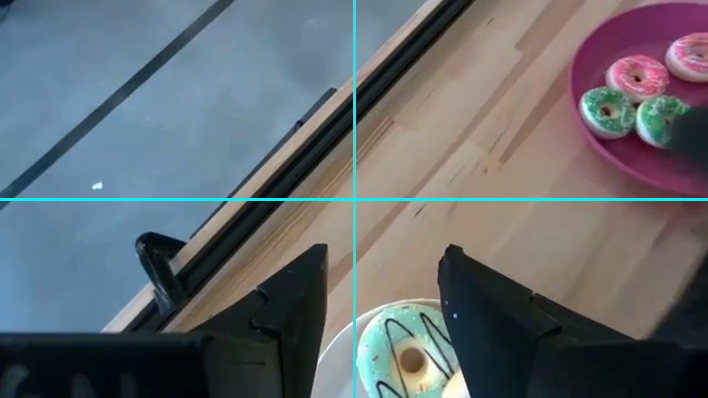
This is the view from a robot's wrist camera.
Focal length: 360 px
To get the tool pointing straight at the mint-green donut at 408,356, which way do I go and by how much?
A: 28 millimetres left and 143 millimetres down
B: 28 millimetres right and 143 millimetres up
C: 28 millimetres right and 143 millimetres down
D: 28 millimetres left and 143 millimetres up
C
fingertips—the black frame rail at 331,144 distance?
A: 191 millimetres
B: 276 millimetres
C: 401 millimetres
B
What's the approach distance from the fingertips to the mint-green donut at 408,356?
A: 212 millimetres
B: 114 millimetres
B
